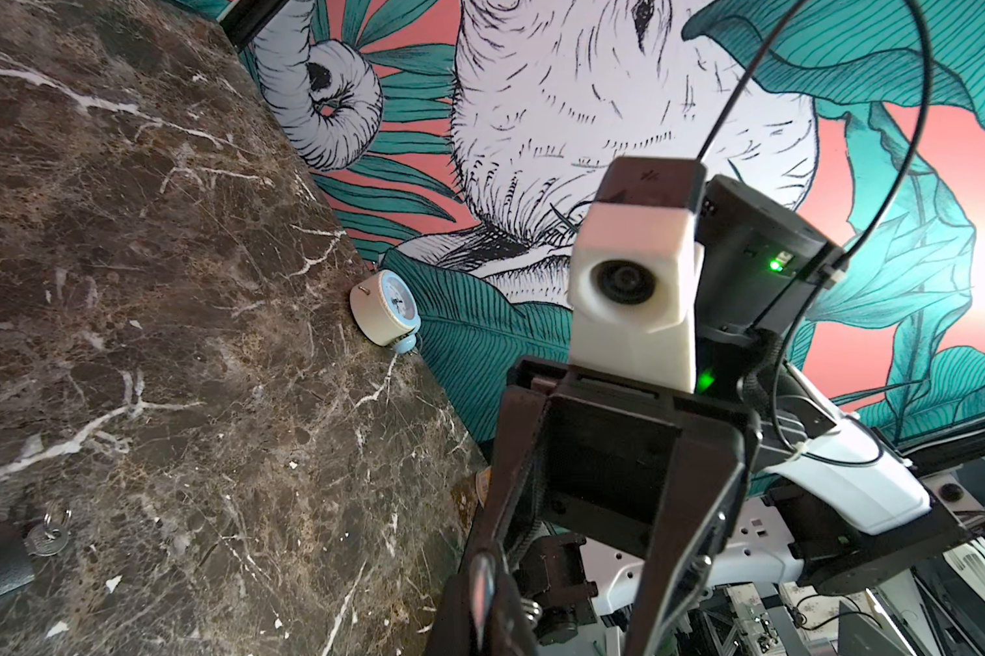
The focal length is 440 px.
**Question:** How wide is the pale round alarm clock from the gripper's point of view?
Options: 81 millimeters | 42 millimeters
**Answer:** 81 millimeters

